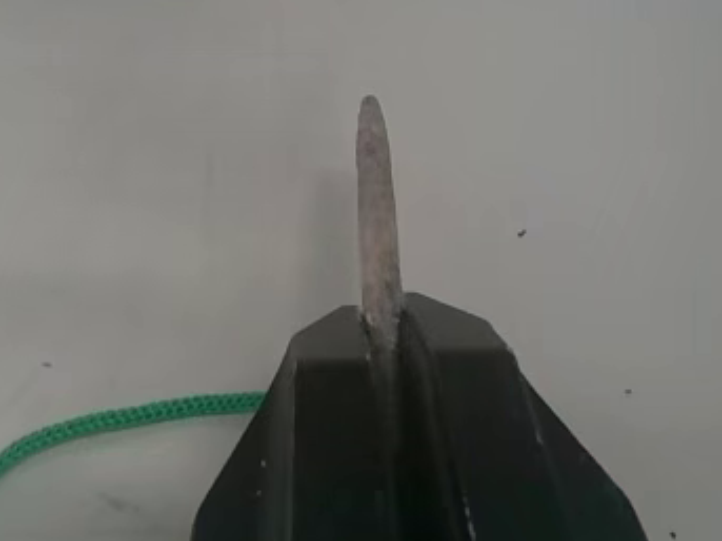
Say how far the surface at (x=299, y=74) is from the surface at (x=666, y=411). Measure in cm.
Roughly 7.7 centimeters.
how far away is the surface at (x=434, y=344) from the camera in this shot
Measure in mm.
Depth: 79 millimeters.
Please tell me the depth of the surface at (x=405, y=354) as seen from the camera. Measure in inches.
About 3.3 inches from the camera.
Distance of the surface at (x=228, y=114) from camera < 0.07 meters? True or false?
False
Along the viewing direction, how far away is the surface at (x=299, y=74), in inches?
Roughly 5.4 inches from the viewpoint.
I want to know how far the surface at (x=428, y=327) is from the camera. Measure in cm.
About 8.4 centimeters from the camera.
